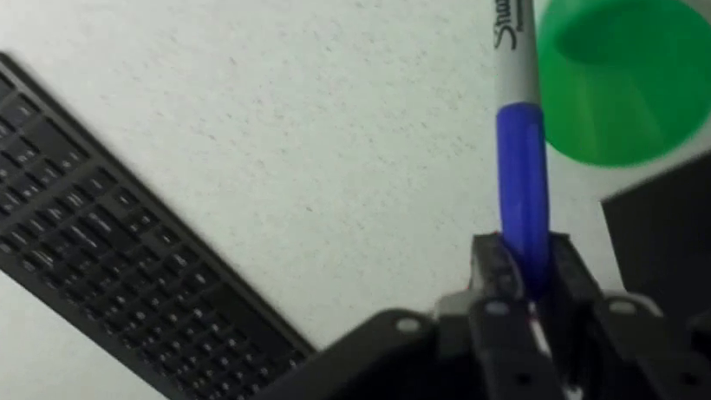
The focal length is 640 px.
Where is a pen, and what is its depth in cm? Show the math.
Pixel: (521, 136)
Opposite edges: (496, 92), (538, 89)
Size in pixels = √((538 − 496)² + (92 − 89)²) = 42 px
True size ≈ 1.1 cm
Distance from the camera = focal length × true size ÷ size in pixels = 640 × 1.1 ÷ 42 = 16.8 cm
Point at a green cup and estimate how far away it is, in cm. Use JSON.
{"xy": [629, 45], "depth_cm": 31.2}
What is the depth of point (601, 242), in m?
0.41
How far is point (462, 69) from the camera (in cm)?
34.9
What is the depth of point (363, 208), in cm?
41.4
